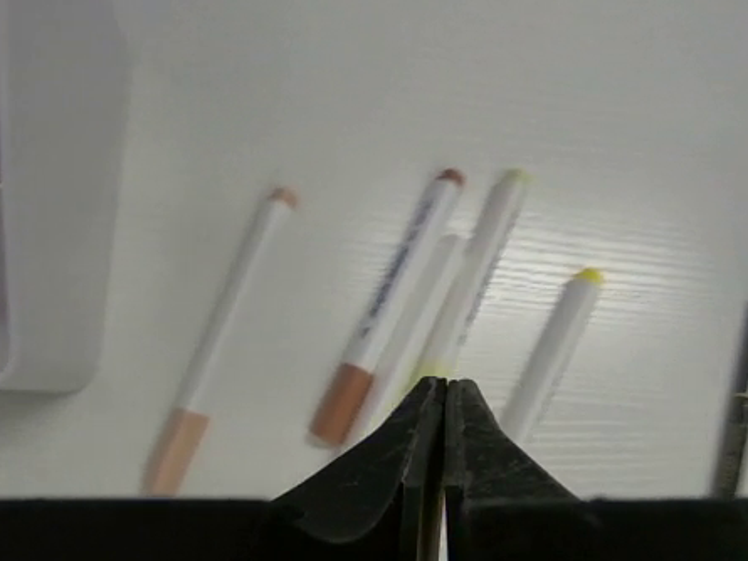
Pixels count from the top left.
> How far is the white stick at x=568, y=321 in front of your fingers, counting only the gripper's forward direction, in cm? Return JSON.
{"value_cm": 10.0}
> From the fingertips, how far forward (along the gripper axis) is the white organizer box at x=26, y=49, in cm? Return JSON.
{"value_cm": 7.1}
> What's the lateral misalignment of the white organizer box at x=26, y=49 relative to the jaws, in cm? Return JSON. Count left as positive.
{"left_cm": 10.3}
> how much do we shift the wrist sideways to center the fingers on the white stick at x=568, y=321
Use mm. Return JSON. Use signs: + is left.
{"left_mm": -50}
